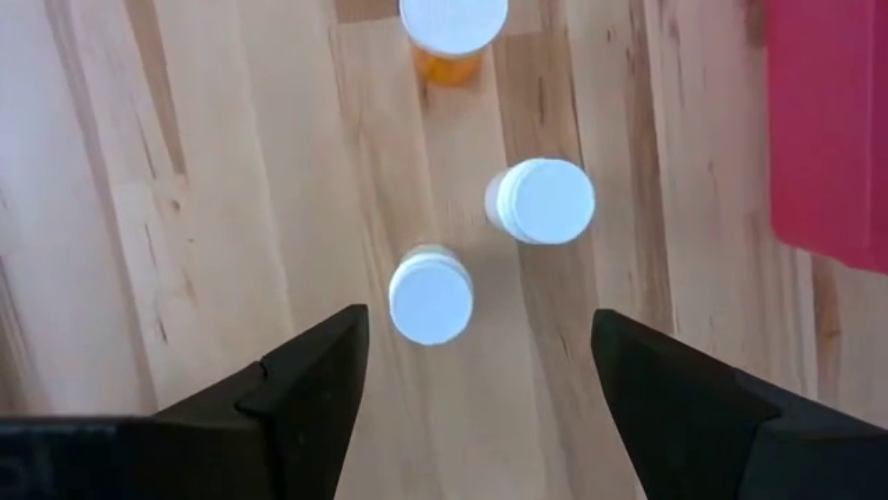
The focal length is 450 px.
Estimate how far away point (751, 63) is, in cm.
25.4
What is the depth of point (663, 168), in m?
0.26
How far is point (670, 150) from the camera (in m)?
0.26
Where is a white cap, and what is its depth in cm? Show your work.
Position in the image: (451, 27)
Endpoints: (405, 28), (501, 28)
Size in pixels = 501 - 405 = 96 px
Real size ≈ 3.9 cm
Depth = focal length · real size / size in pixels = 450 · 3.9 / 96 = 18.3 cm
